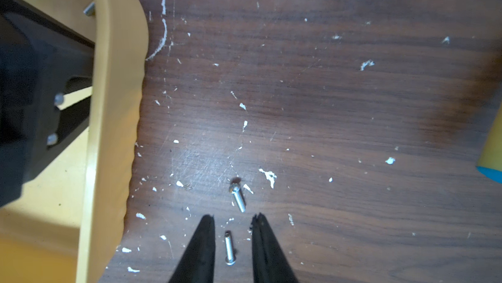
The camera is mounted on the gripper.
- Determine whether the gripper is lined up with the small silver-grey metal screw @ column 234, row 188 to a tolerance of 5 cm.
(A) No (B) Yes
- (B) Yes
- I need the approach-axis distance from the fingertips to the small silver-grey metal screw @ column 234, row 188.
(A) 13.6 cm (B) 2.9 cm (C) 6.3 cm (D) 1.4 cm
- (C) 6.3 cm
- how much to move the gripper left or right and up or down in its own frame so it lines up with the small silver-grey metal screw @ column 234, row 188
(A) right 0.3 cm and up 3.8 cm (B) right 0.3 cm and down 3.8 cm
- (B) right 0.3 cm and down 3.8 cm
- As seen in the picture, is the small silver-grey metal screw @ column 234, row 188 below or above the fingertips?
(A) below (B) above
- (B) above
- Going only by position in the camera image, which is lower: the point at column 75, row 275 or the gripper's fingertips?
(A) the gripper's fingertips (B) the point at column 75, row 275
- (B) the point at column 75, row 275
